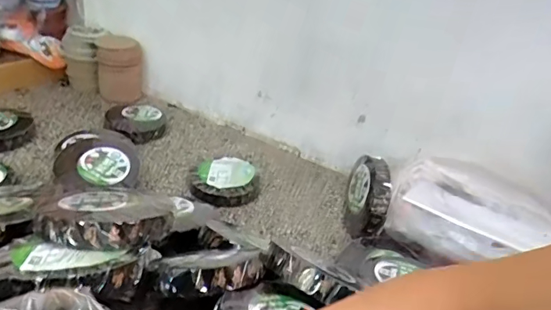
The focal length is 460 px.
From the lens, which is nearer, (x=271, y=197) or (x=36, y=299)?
(x=36, y=299)

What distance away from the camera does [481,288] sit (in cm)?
32.5

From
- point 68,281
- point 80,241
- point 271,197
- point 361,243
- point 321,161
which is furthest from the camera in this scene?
point 321,161

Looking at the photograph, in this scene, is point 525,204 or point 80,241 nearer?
point 80,241

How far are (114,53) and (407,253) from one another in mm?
1156

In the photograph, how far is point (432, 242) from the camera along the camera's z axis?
3.352 feet

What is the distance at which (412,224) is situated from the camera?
3.411 feet

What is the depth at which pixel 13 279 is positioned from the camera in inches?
21.92

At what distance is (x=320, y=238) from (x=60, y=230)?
0.67m

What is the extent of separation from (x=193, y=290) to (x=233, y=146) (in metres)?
0.85

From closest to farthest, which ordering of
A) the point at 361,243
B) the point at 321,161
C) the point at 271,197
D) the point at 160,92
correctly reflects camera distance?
the point at 361,243, the point at 271,197, the point at 321,161, the point at 160,92

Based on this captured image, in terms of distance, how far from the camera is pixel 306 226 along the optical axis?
3.844 ft

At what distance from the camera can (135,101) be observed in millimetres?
1690

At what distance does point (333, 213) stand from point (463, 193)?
33.4 centimetres

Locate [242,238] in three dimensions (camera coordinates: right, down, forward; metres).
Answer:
(-0.067, 0.166, 0.912)

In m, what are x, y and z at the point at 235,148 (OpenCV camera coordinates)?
(-0.129, -0.022, 1.481)

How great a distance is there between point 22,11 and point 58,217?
1.49 metres

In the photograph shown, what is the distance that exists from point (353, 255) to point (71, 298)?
0.66 meters

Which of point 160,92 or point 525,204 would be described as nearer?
point 525,204

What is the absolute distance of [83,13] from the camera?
178.7 cm

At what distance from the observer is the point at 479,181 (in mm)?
1129

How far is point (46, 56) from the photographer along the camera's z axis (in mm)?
1658

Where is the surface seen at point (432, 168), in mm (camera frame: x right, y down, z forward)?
(391, 33, 1137)
